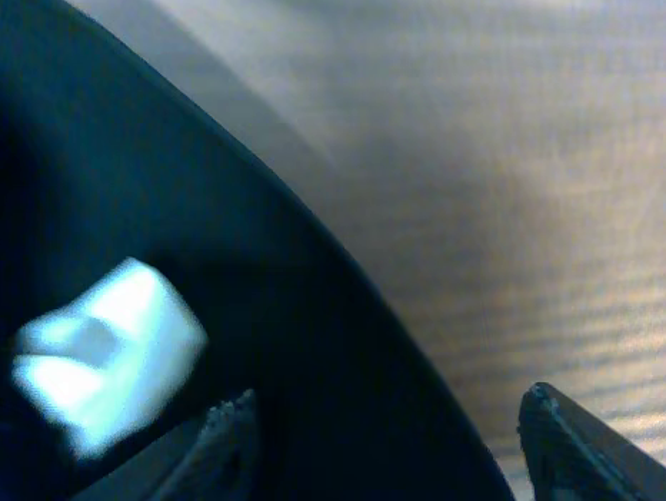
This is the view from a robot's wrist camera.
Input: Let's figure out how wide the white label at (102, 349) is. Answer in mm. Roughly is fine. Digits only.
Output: 45
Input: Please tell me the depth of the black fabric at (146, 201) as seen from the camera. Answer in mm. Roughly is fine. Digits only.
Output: 128
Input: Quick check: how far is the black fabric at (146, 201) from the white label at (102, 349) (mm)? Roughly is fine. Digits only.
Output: 42
